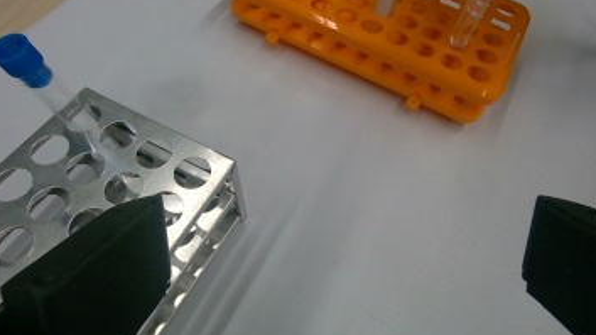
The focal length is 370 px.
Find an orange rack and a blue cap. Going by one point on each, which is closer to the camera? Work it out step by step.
Orange rack: pixel (316, 14), depth ≈ 28.9 cm
Blue cap: pixel (16, 53), depth ≈ 15.3 cm
Depths: 15.3 < 28.9
Answer: blue cap
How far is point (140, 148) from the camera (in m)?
0.19
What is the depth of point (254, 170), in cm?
27.5
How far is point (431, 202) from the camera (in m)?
0.28
